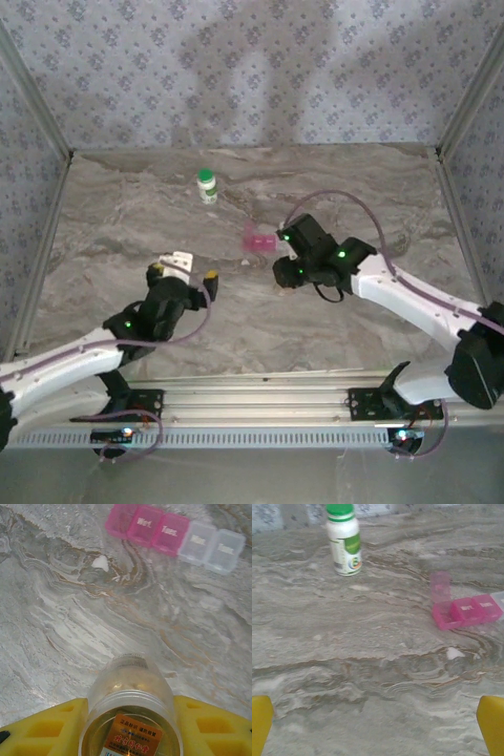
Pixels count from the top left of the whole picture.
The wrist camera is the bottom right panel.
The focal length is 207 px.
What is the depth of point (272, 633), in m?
0.288
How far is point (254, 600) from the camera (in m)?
0.333
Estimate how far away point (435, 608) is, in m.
0.282
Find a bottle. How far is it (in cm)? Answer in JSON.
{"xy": [344, 539], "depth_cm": 30.8}
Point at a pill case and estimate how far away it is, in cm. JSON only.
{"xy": [474, 609], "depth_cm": 27.4}
